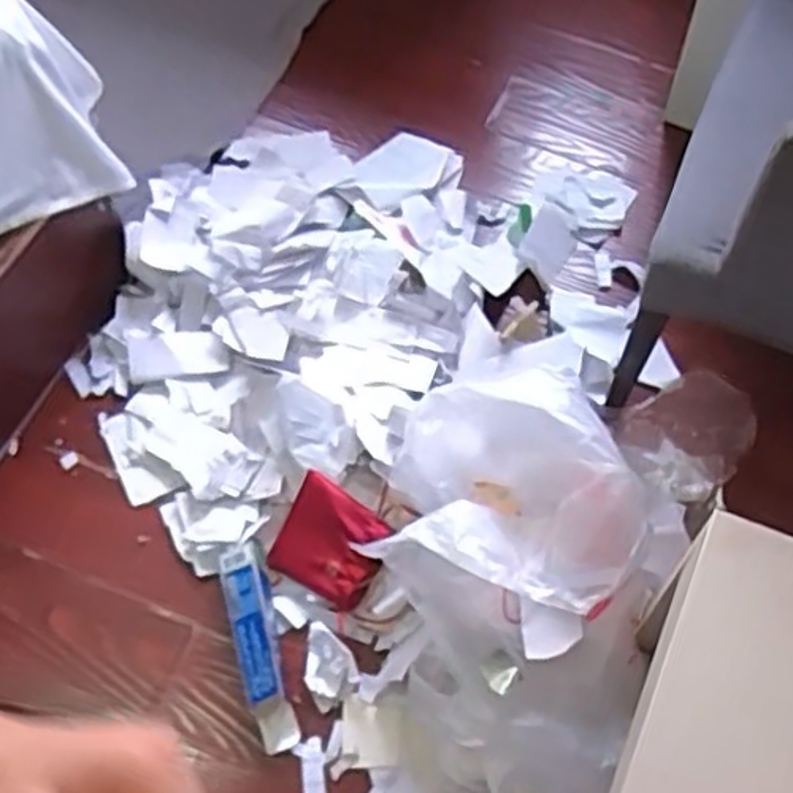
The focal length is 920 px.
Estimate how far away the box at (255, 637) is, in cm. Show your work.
Opposite edges: (236, 546), (280, 754)
Real size ≈ 29.3 cm
Size in pixels = √((280 - 236)² + (754 - 546)²) = 213 px
Depth = focal length × real size / size in pixels = 920 × 29.3 / 213 = 126.6 cm
